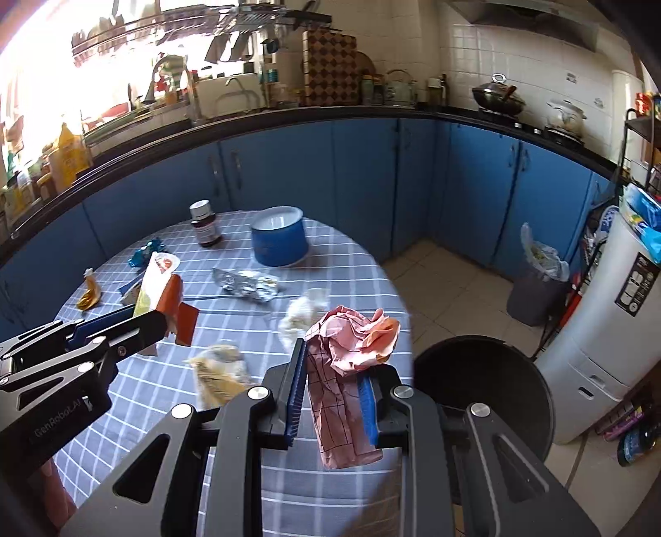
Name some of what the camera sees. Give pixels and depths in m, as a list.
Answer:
- round black bin (488, 384): 0.315 m
- blue round tub (279, 242): 0.308 m
- silver foil wrapper (248, 285): 0.261 m
- white cap (200, 209): 0.346 m
- white crumpled tissue (300, 316): 0.221 m
- crumpled pink checked paper wrapper (351, 355): 0.100 m

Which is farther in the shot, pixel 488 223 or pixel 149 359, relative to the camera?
pixel 488 223

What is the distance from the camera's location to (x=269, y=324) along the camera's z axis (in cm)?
25.2

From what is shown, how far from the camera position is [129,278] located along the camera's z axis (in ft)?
1.080

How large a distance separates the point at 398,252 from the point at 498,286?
1.956 feet

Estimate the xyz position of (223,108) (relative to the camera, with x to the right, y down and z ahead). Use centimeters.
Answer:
(-44.5, -72.3, 81.2)

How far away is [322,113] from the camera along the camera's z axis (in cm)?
67.2

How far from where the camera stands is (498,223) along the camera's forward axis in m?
1.059

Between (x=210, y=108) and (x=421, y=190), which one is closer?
(x=210, y=108)

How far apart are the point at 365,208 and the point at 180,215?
0.716m

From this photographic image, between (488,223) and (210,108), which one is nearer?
(210,108)

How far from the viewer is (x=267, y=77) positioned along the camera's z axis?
2.939 feet

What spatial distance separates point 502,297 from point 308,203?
1.050m

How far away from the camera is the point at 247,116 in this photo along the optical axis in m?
0.547

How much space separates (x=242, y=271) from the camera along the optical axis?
316 mm

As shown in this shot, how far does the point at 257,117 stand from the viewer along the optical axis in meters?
0.556

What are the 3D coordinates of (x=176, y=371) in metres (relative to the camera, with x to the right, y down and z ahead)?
(-0.151, 0.089, 0.205)

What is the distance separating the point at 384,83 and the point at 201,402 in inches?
69.05
